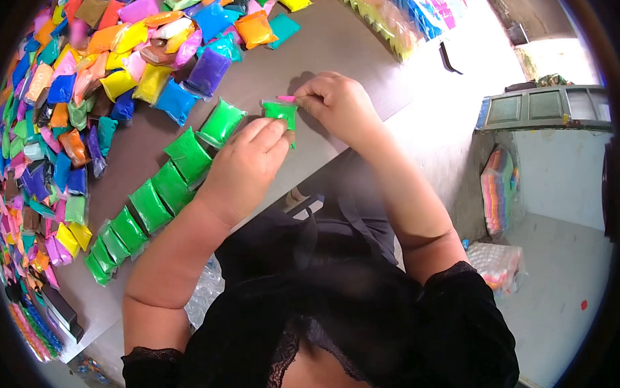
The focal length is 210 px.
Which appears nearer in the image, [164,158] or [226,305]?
[164,158]

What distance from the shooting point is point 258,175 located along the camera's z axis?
0.695 ft

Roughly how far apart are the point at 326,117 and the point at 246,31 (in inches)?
7.10

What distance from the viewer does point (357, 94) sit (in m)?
0.222

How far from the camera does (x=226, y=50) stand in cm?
23.2

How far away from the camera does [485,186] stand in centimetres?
139.9

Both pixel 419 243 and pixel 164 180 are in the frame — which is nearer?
pixel 164 180

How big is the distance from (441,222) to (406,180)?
0.287 ft

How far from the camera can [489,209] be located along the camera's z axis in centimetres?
143.4

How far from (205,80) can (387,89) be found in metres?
0.313

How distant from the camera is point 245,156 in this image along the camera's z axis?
205mm

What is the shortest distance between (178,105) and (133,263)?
9.64 inches

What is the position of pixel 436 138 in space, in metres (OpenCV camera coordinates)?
(0.869, -0.372, 1.195)

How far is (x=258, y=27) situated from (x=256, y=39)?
2.3cm

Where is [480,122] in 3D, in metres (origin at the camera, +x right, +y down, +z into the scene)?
(1.497, -0.604, 1.281)

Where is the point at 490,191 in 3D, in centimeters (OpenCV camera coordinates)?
(164.1, -1.5, 135.8)

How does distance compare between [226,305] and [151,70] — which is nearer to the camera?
[151,70]

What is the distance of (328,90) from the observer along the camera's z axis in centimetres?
22.5

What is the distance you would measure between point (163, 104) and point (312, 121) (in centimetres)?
22.5

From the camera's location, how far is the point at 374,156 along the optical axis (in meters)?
0.247

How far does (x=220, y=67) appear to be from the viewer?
0.742 ft
